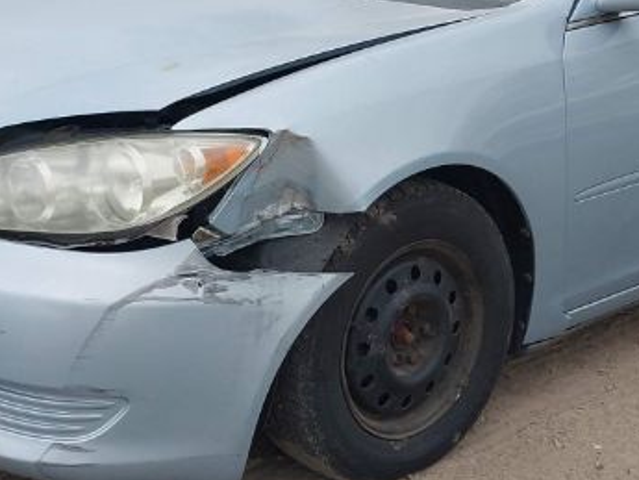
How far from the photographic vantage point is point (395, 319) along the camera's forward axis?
3078 millimetres

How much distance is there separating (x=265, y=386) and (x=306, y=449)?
0.28 meters

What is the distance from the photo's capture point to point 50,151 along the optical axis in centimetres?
270

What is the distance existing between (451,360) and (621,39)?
3.15 feet

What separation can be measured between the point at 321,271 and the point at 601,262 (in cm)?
106

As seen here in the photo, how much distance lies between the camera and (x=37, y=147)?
2720 mm

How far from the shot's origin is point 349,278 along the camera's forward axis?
2845mm

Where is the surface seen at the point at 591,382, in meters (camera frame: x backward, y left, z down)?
(-3.86, -0.78, 0.41)

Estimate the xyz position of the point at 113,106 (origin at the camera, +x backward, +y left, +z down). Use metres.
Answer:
(-2.73, 0.42, -0.27)

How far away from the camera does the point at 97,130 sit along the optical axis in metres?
2.75

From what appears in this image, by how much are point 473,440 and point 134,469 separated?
1.08m

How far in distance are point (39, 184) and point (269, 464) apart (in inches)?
40.7

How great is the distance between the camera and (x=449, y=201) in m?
3.09

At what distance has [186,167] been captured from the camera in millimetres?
2683

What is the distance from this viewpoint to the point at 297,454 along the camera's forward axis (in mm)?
3009

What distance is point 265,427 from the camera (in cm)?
300

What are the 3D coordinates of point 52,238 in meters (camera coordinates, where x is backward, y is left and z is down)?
(-2.65, 0.53, 0.00)

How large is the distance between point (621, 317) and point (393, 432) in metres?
1.47
